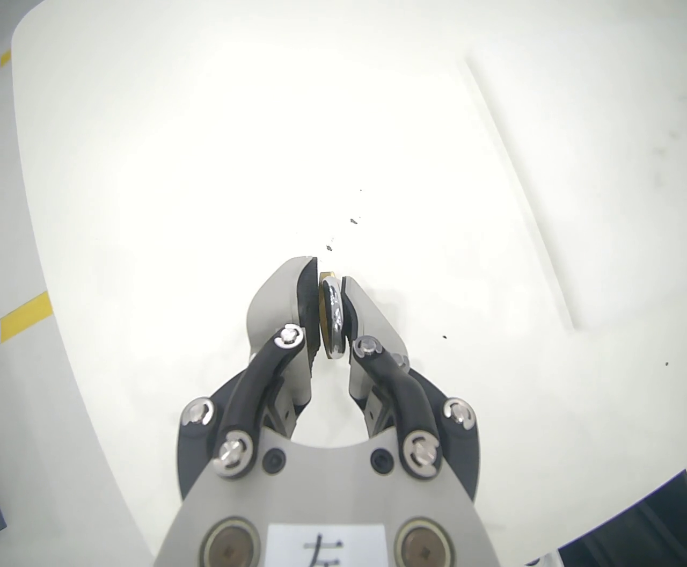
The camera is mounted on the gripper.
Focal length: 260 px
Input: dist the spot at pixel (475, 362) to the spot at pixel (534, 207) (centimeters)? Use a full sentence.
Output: The distance from the spot at pixel (475, 362) to the spot at pixel (534, 207) is 10.5 centimeters.
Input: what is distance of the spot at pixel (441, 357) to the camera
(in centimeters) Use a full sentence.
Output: The camera sees the spot at pixel (441, 357) at a depth of 16.0 centimeters.
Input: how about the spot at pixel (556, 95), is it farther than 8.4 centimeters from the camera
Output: Yes.
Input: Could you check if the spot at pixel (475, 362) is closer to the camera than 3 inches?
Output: No.
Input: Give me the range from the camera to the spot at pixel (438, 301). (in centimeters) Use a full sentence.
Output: In camera coordinates, the spot at pixel (438, 301) has a depth of 16.0 centimeters.
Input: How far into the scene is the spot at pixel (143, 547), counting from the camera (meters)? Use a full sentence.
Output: The depth of the spot at pixel (143, 547) is 0.174 meters.
